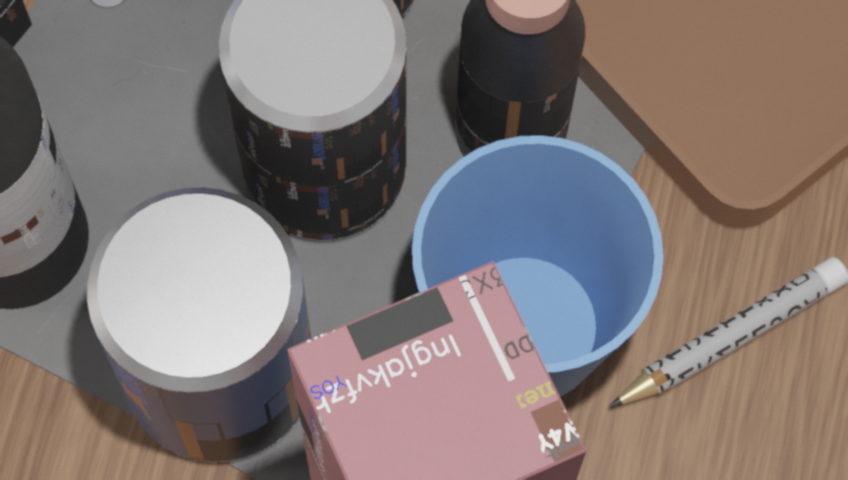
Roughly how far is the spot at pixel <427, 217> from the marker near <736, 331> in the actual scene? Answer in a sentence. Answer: As the crow flies, the spot at pixel <427, 217> to the marker near <736, 331> is 14.7cm.
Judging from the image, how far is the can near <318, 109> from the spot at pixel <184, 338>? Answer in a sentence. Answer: The spot at pixel <184, 338> lies at a distance from the can near <318, 109> of about 9.2cm.
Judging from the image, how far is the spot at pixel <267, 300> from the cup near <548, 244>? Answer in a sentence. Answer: The real-world distance between the spot at pixel <267, 300> and the cup near <548, 244> is approximately 14.8cm.
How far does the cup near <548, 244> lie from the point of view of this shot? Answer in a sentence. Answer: Along the camera's viewing axis, the cup near <548, 244> is 83.2cm out.
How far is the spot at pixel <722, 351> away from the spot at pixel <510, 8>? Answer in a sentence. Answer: The spot at pixel <510, 8> lies at a distance from the spot at pixel <722, 351> of about 17.8cm.
